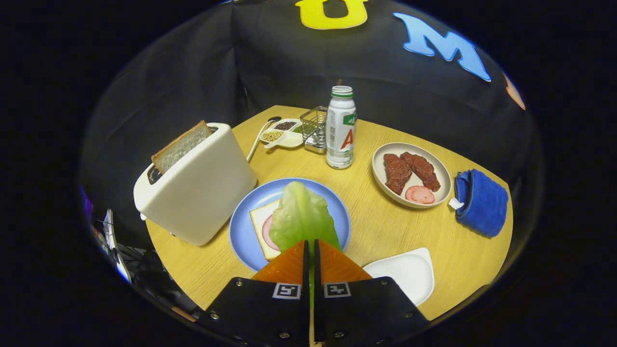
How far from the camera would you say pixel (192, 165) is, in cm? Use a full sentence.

Pixel (192, 165) lies at roughly 17.0 centimeters from the camera.

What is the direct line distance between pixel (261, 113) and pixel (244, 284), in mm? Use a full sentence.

Pixel (261, 113) and pixel (244, 284) sit about 719 millimeters from each other.

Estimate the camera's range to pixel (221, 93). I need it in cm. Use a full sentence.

From where the picture was taken, pixel (221, 93) is about 62.2 centimeters away.

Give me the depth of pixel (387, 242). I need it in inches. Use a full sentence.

In this image, the depth of pixel (387, 242) is roughly 9.1 inches.

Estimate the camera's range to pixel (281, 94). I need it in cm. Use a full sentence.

Pixel (281, 94) appears at a camera distance of 62.8 centimeters.

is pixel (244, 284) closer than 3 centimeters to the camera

no

